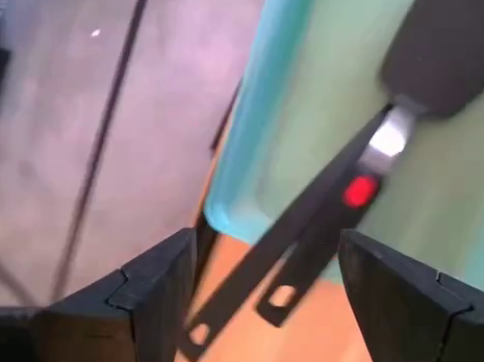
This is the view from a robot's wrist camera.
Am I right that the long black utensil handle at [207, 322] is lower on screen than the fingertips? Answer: Yep
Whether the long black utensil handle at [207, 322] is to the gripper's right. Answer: Nope
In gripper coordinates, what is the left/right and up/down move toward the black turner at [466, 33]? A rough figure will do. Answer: Right 14cm and up 7cm
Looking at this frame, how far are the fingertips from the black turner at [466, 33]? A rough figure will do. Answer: Around 22cm
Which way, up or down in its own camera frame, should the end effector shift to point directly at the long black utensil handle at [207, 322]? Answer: Down
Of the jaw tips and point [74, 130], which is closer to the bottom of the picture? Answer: The jaw tips
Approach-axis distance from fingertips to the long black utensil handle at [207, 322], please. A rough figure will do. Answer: Around 9cm
